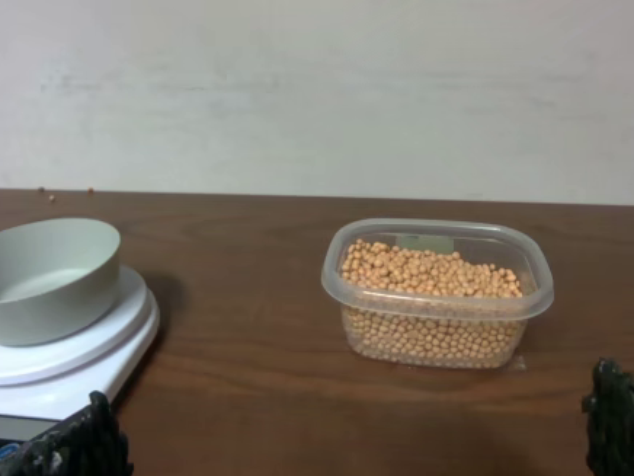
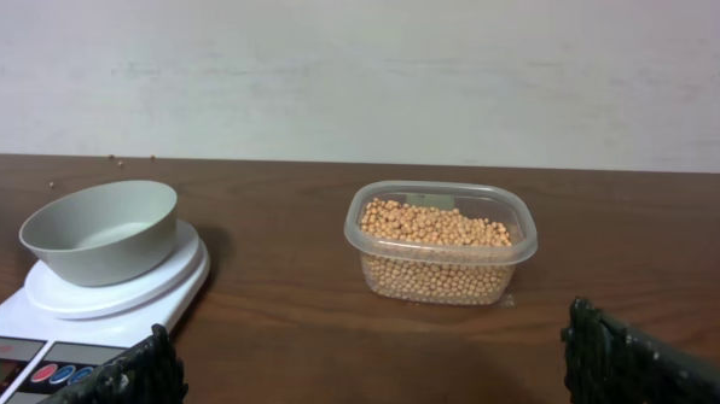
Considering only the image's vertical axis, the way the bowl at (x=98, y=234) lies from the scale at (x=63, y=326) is up.
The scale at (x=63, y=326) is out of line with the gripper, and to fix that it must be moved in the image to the right.
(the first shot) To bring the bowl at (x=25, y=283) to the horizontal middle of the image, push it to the right.
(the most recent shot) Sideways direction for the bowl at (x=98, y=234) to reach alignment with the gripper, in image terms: right.
